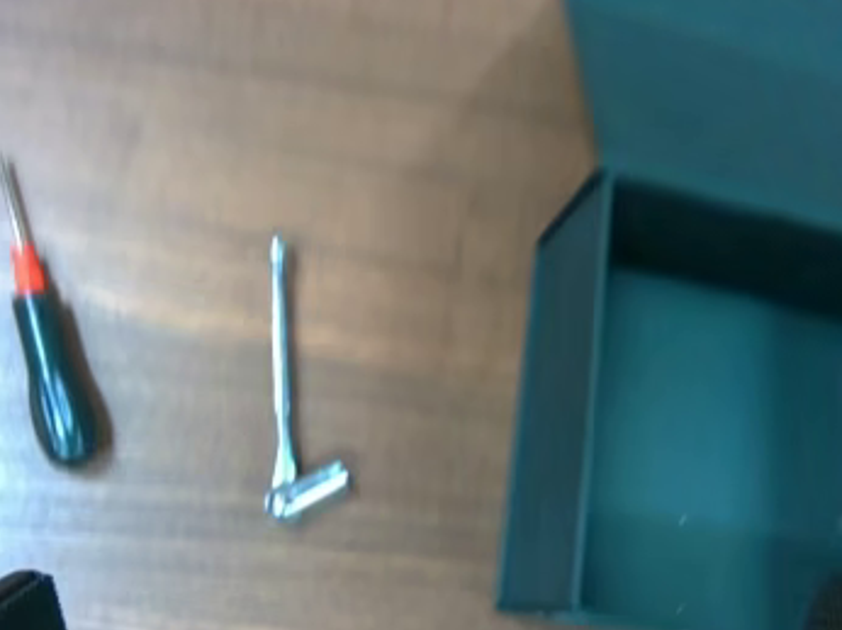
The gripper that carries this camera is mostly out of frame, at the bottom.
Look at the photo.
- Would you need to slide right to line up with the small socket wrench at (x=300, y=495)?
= Nope.
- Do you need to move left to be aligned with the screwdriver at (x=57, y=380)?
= Yep.
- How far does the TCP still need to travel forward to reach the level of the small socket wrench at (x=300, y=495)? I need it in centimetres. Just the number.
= 19.5
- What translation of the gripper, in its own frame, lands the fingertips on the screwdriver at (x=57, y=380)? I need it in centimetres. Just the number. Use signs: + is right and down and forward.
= -15.3, 8.5, 20.4
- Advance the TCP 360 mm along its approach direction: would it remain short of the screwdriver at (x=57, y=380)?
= Nope.
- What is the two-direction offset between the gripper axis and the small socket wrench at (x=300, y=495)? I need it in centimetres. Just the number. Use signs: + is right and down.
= -5.7, 13.4
